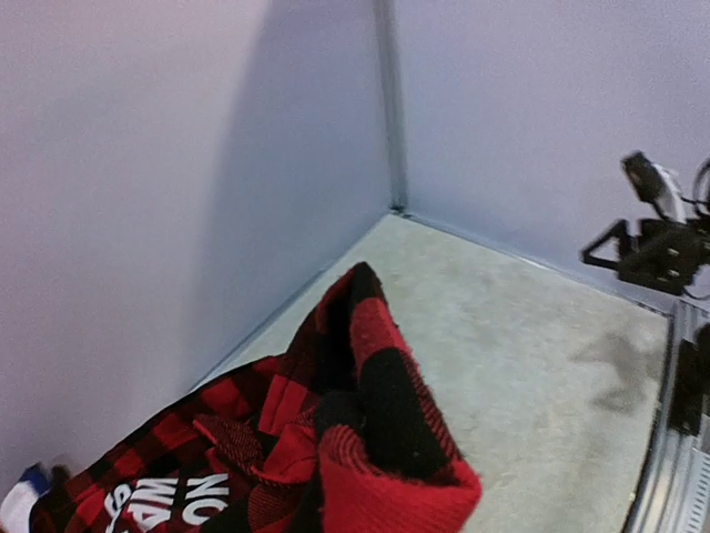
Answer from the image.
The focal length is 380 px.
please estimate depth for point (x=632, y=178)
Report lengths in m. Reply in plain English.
It's 0.327 meters away.
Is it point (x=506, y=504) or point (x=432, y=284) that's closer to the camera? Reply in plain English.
Point (x=506, y=504).
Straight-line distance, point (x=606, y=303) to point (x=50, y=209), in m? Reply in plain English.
About 0.931 meters.
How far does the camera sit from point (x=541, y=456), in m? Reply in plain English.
Roughly 0.457 meters from the viewpoint.
